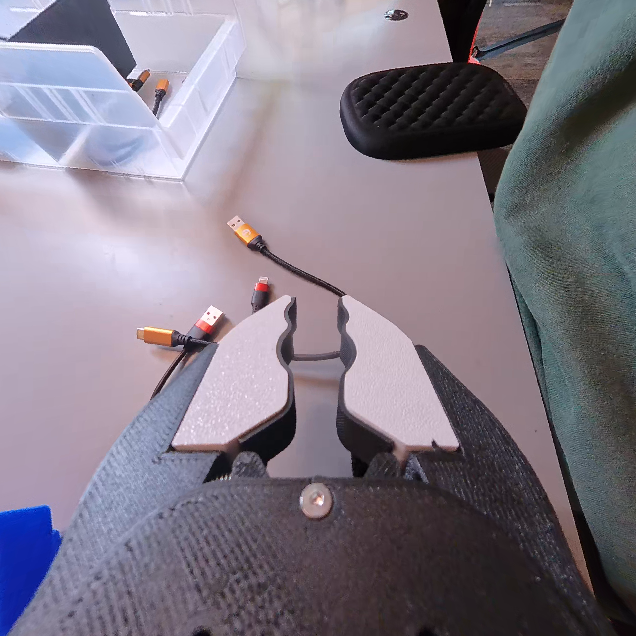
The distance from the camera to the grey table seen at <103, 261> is 225 mm.
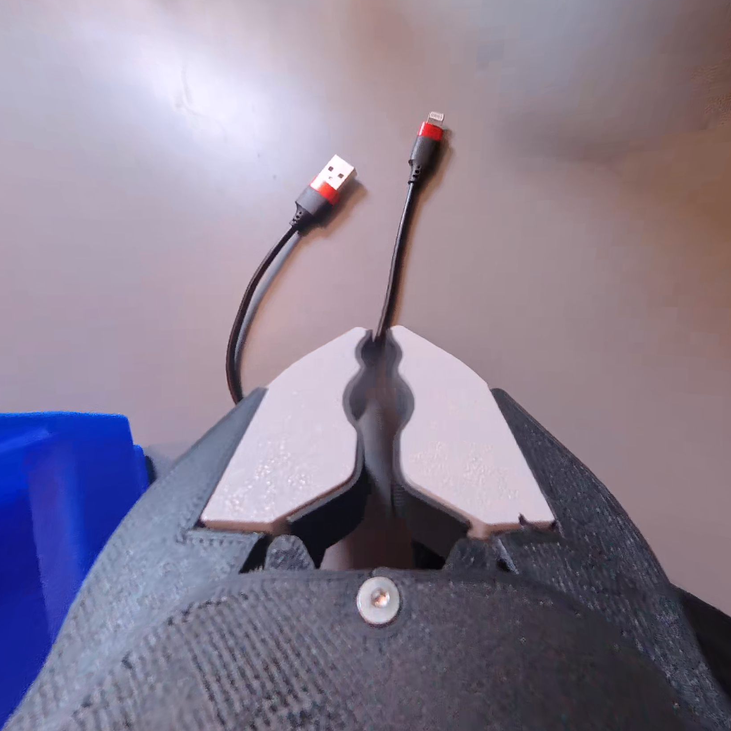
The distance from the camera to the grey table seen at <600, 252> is 135 mm.
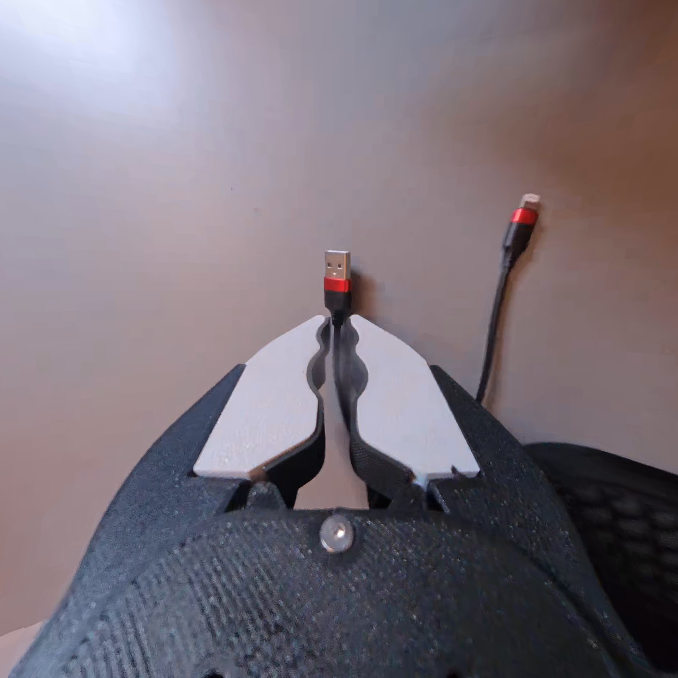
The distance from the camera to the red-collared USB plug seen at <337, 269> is 134 mm.
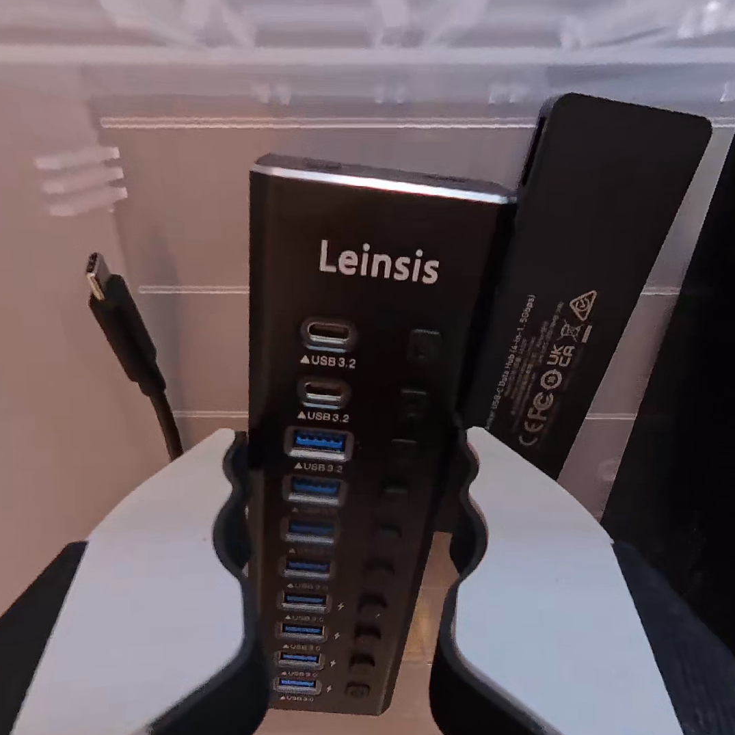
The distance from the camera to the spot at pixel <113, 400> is 145 mm.
